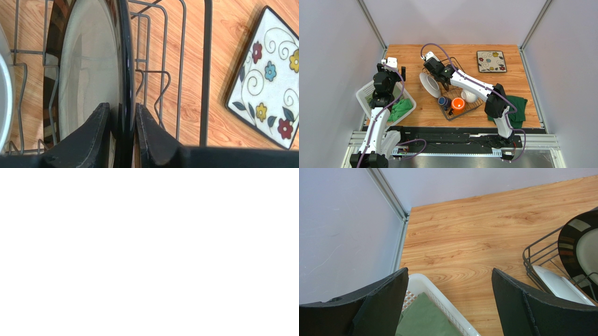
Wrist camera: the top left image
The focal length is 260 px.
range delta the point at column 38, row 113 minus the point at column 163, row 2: -92 mm
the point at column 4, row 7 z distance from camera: 268 mm
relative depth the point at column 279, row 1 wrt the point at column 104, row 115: 419 mm
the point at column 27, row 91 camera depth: 286 mm
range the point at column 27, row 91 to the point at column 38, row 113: 30 mm
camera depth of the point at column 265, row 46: 503 mm
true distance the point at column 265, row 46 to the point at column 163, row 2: 235 mm
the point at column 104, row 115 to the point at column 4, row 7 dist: 231 mm
